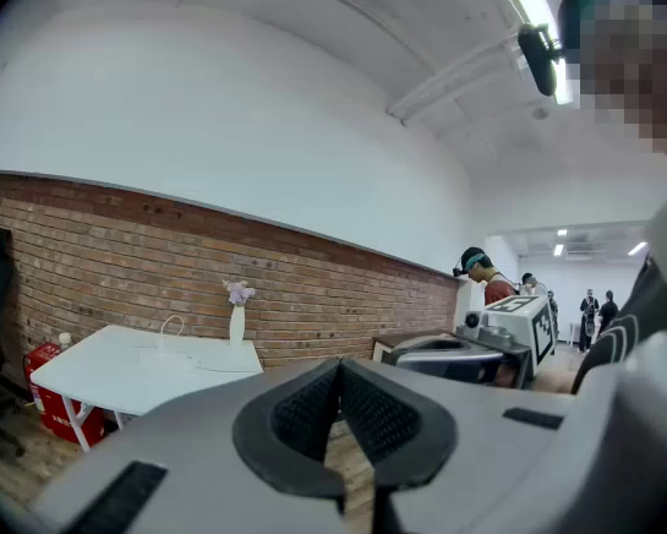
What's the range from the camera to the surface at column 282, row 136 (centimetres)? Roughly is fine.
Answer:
94 cm
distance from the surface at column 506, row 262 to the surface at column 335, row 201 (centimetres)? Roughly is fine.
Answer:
277 cm
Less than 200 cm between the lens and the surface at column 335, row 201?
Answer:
yes
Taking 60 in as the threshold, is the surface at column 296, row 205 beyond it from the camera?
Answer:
no
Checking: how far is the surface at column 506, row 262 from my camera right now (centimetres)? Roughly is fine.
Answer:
214 cm
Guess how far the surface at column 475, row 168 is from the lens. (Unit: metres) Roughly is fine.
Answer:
2.24 m
